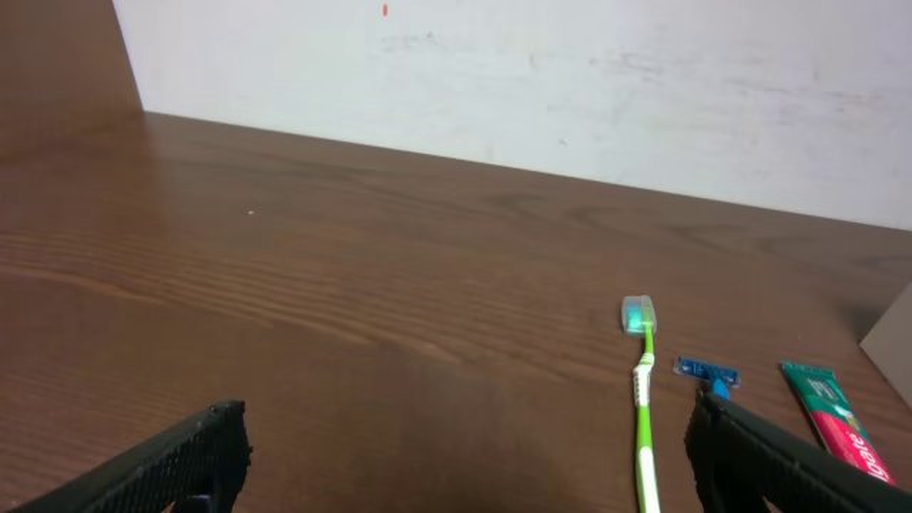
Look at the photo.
Operator: Is the toothpaste tube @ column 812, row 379 at a distance of less than 0.19 meters from the tips of the gripper fingers?
Robot: nope
Operator: need to line the fingers up with the green toothbrush, which way, left or right?
Robot: Right for the green toothbrush.
Operator: Looking down the gripper's axis, how far ahead of the tips is the green toothbrush? Measure in m.
Robot: 0.234 meters in the pointing direction.
